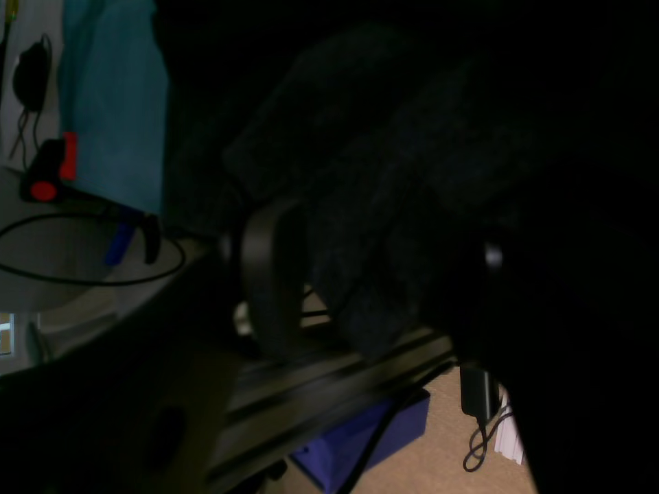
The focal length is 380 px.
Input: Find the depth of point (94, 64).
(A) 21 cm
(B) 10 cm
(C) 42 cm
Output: C
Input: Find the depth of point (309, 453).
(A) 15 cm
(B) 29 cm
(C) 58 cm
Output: B
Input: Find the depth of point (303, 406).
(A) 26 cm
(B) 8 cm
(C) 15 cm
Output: A
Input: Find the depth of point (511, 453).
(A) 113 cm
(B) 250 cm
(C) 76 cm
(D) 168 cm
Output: C
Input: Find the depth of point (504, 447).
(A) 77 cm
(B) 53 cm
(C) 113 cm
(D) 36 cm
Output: A
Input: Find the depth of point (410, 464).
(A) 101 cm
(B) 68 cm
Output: A
